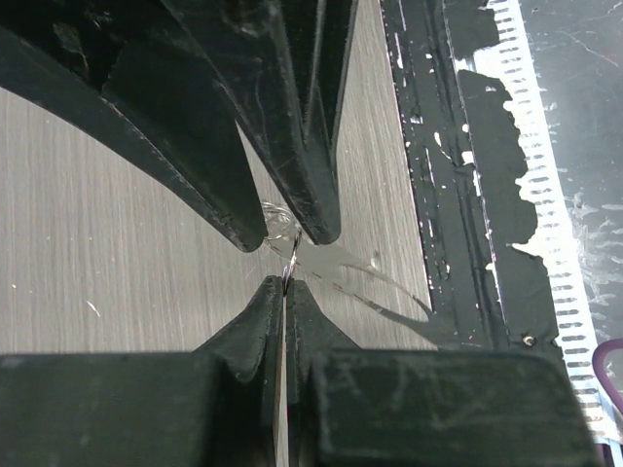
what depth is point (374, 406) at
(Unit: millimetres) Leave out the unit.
32
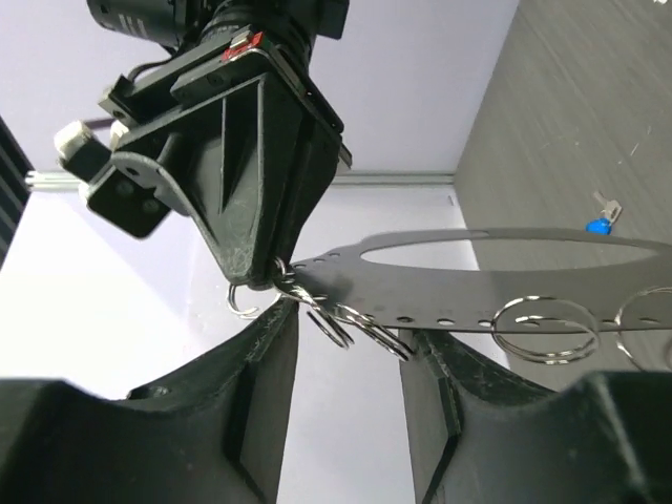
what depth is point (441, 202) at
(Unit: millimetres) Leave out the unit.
1055
